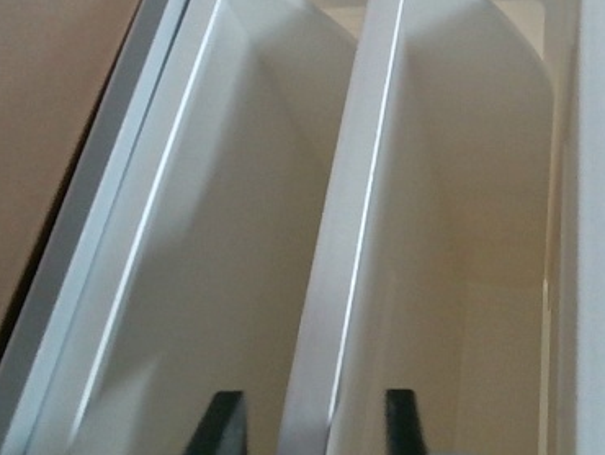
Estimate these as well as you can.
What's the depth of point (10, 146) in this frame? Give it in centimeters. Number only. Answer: 17.1
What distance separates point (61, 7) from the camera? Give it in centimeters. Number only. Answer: 18.2
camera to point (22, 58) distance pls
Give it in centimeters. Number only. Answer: 17.1
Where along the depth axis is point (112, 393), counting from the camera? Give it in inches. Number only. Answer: 6.8
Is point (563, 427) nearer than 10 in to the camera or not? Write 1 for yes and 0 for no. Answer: 1
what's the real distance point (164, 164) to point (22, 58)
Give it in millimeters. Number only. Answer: 47
